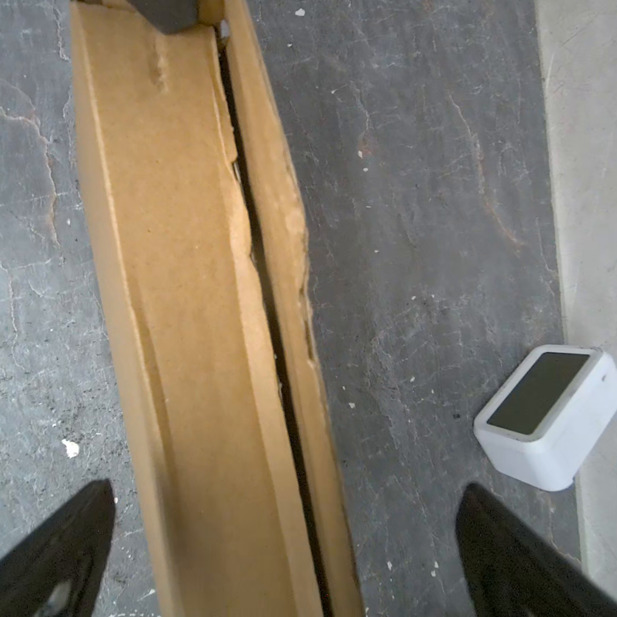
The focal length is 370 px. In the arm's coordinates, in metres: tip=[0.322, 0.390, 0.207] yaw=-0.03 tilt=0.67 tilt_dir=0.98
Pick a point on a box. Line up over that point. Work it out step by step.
Box: pixel (177, 243)
Spot straight below the gripper: (250, 465)
Offset right in the picture: about -0.024 m
Offset up in the picture: about 0.066 m
Picture right, in the arm's axes = (cos(yaw), sin(yaw)) = (cos(-0.03), sin(-0.03)) = (1.000, -0.030)
Picture up, in the arm's axes = (-sin(yaw), cos(yaw)) = (0.030, 1.000)
Move = offset right * picture right + offset up * picture up = -0.024 * (1.000, -0.030) + 0.066 * (0.030, 1.000) = (-0.022, 0.067) m
Target = tip + move = (0.322, 0.390) + (-0.022, 0.067) = (0.300, 0.457) m
Length of the move = sqrt((-0.022)^2 + 0.067^2) = 0.071 m
Lined up to begin with (within 0.02 m)? 0.071 >= 0.02, so no
